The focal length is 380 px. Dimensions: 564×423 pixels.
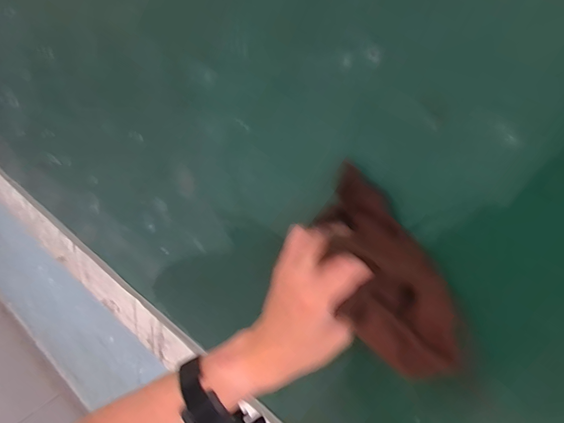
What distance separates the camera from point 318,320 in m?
0.325

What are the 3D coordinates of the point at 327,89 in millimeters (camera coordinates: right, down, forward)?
(62, -168, 532)

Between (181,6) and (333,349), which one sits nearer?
(333,349)

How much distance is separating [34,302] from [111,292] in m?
1.164

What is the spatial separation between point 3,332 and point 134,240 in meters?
1.653

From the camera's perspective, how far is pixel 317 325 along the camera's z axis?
0.326m

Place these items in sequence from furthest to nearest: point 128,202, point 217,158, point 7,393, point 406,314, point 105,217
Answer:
point 7,393
point 105,217
point 128,202
point 217,158
point 406,314

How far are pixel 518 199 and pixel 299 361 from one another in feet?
0.704

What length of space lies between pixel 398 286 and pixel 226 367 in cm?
17.2

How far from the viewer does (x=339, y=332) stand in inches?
12.96

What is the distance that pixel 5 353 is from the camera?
1.737 metres

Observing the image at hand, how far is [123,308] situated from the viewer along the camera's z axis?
0.855 m

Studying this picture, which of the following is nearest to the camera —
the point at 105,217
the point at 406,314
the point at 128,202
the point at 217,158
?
the point at 406,314

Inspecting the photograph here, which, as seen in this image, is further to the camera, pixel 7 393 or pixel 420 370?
pixel 7 393

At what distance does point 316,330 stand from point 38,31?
996mm

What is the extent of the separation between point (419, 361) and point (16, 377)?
207.1cm

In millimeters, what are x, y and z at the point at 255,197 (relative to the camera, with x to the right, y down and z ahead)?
(-39, -19, 540)

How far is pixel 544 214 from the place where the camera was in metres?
0.268

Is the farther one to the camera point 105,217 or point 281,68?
point 105,217

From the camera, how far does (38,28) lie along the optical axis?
883mm

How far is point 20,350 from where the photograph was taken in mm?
1744

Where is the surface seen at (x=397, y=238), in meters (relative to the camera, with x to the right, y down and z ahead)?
(0.093, 0.022, 0.318)

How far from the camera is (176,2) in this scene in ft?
2.359
